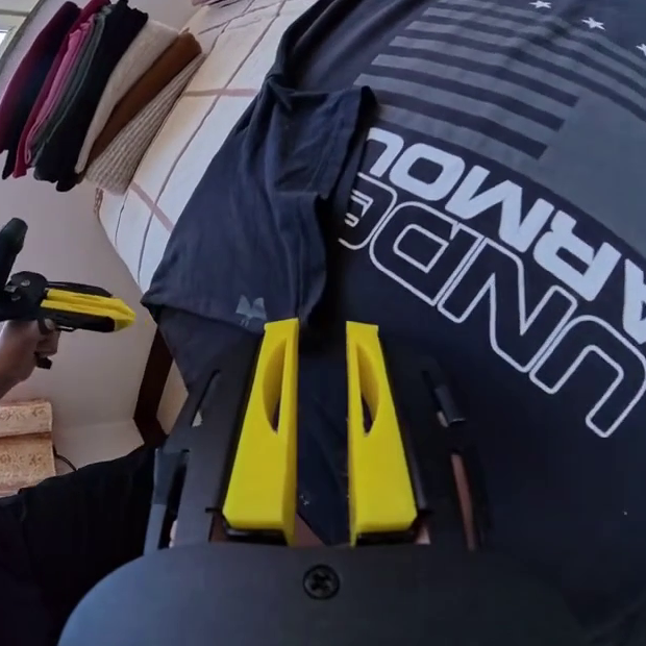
- The spot at pixel (580, 418) is less than 0.2 m from camera, true? Return a boolean.
= True
- Check whether the distance from the camera to the spot at pixel (204, 210) is below 0.6 m. Return a boolean.
= True
- distance camera the spot at pixel (306, 119)
I need it in m.
= 0.214
- distance from the spot at pixel (517, 251) to the spot at pixel (580, 418)? I need it in m.
= 0.088
- Tell me by how much the spot at pixel (517, 251) is farther from the camera than the spot at pixel (375, 501). I need it in m.
= 0.071
- distance from the spot at pixel (375, 501) to the spot at pixel (461, 206)? I need it in m.
= 0.153
- Compute the depth of the spot at pixel (461, 206) in camera coordinates. I need it in m.
= 0.147
